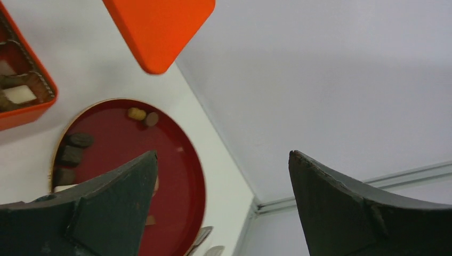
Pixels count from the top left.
The dark red plate at pixel <124, 138>, compared to the orange box at pixel <22, 70>, appears on the right side in the image.
The way the dark red plate at pixel <124, 138> must go, vertically in the frame, to land at the orange box at pixel <22, 70> is up.
